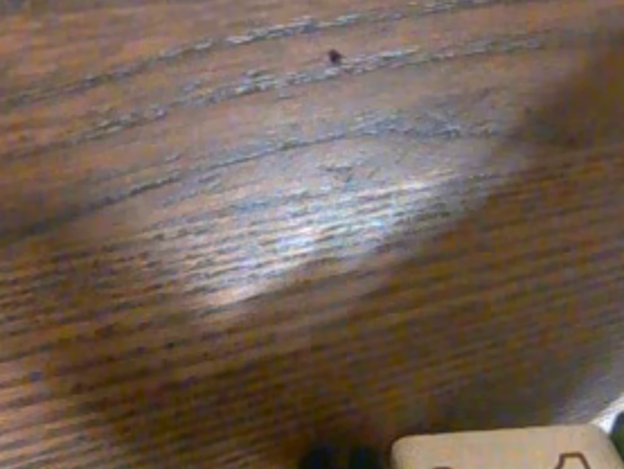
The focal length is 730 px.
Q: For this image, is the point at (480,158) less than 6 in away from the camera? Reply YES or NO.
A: YES
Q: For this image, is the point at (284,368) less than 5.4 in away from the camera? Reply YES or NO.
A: YES
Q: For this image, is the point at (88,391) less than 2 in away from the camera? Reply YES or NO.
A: NO
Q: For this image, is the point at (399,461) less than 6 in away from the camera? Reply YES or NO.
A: YES
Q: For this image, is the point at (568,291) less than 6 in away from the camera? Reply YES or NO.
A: YES
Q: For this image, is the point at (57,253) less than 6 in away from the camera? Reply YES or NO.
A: YES
